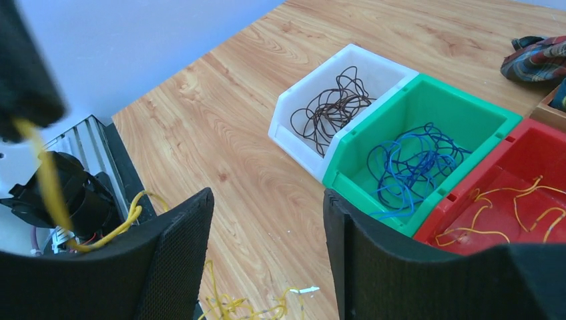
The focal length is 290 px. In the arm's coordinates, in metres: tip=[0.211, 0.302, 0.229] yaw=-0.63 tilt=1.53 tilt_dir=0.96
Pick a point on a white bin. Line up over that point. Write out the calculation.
White bin: pixel (386, 76)
Where the gripper would land: (323, 293)
Offset right in the picture ≈ 0.118 m
Offset up in the picture ≈ 0.258 m
Picture right, in the arm's axes = (cos(yaw), sin(yaw)) = (cos(-0.63), sin(-0.63)) = (0.808, -0.589)
Picture up, in the arm's axes = (-sin(yaw), cos(yaw)) = (0.589, 0.808)
Move = offset right × picture right + offset up × picture up = 0.118 × (0.808, -0.589) + 0.258 × (0.589, 0.808) = (0.247, 0.139) m
Goal = tip + move = (0.211, 0.302) + (0.247, 0.139) = (0.458, 0.441) m
Distance to move = √(0.247² + 0.139²) = 0.283 m
Lined up before moving (within 0.02 m)? 0.283 ≥ 0.02, so no
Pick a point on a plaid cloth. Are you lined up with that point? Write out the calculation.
Plaid cloth: pixel (535, 65)
Where the gripper would land: (323, 293)
Offset right in the picture ≈ 0.291 m
Offset up in the picture ≈ 0.233 m
Picture right, in the arm's axes = (cos(yaw), sin(yaw)) = (cos(-0.63), sin(-0.63)) = (0.808, -0.589)
Picture up, in the arm's axes = (-sin(yaw), cos(yaw)) = (0.589, 0.808)
Move = offset right × picture right + offset up × picture up = 0.291 × (0.808, -0.589) + 0.233 × (0.589, 0.808) = (0.372, 0.017) m
Goal = tip + move = (0.211, 0.302) + (0.372, 0.017) = (0.583, 0.319) m
Distance to move = √(0.372² + 0.017²) = 0.372 m
Lined up (within 0.02 m)? 0.372 ≥ 0.02, so no
